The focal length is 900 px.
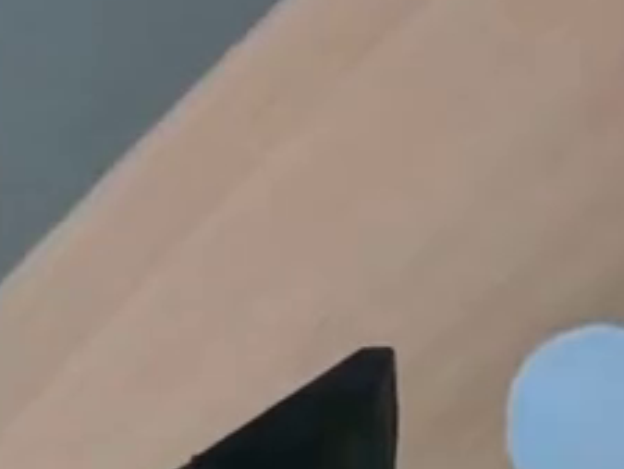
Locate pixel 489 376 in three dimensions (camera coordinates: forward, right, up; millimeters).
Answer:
(177, 36, -28)

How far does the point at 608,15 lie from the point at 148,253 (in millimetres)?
107

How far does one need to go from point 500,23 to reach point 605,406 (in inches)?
3.63

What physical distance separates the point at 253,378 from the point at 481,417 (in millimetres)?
48

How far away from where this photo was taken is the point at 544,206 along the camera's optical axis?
6.86 inches

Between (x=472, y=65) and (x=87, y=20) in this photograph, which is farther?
(x=87, y=20)

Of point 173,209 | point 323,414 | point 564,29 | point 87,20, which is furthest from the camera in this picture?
point 87,20

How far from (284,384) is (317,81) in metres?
0.062

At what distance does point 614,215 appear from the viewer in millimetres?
170

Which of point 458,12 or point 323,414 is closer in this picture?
point 323,414

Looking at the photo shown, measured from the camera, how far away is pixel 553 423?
4.48 inches

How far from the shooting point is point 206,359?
0.637 ft

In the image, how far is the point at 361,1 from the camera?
7.31 inches

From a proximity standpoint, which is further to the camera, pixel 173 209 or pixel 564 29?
pixel 173 209

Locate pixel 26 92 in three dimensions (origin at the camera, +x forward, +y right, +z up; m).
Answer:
(1.356, -0.386, 0.197)

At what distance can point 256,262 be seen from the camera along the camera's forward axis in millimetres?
191

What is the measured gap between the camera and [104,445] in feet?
0.658

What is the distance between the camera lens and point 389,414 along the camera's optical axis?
105mm

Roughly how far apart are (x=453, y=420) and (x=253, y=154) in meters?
0.068

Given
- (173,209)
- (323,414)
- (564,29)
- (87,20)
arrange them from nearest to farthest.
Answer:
(323,414) < (564,29) < (173,209) < (87,20)

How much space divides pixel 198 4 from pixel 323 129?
114.1 centimetres

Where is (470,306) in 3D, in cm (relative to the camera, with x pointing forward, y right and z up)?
(17.8, 3.2, -1.4)

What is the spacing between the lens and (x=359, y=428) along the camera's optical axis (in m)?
0.089
